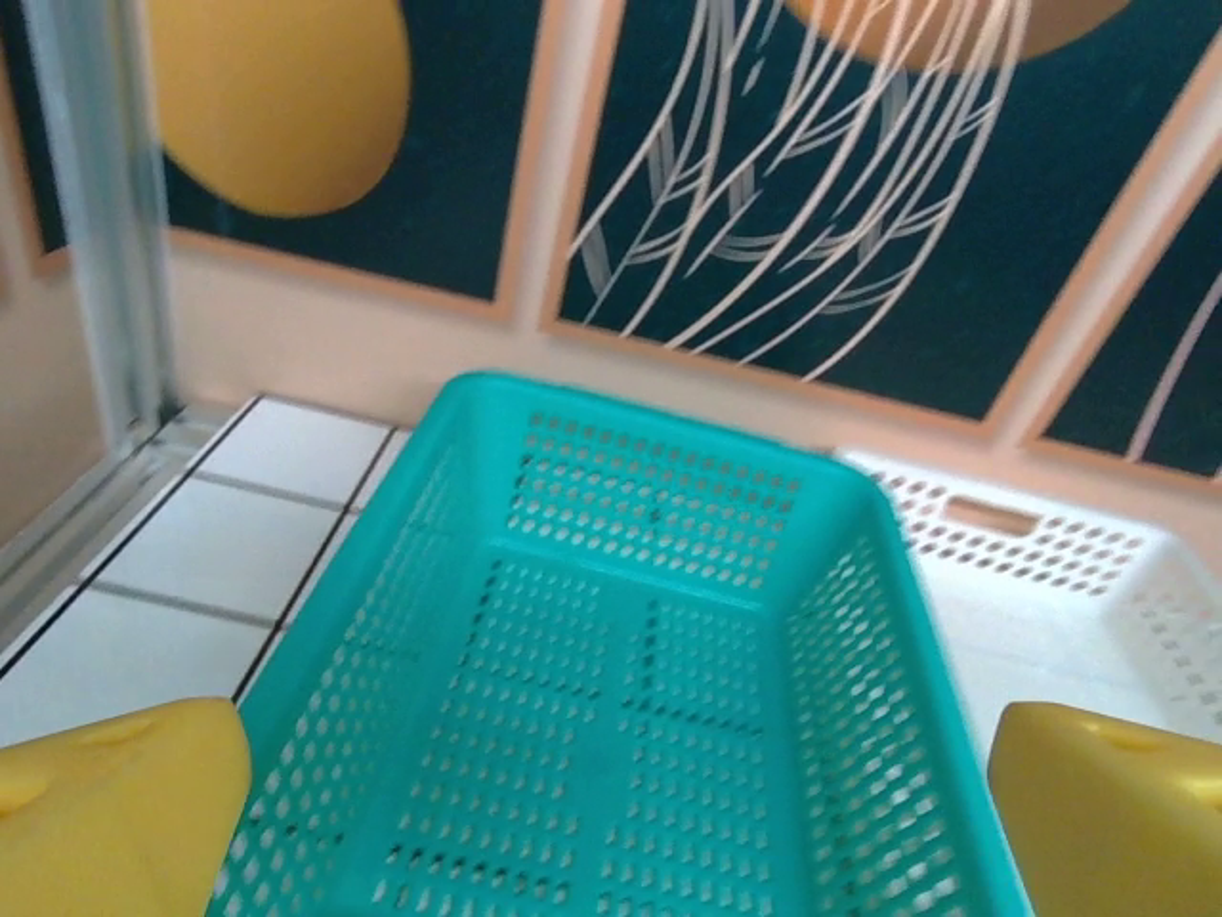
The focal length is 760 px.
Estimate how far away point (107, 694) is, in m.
0.341
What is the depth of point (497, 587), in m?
0.445
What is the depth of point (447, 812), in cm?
32.9
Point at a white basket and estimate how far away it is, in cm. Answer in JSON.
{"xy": [1075, 606], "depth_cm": 55.1}
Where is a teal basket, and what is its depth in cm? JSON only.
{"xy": [613, 667], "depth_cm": 41.6}
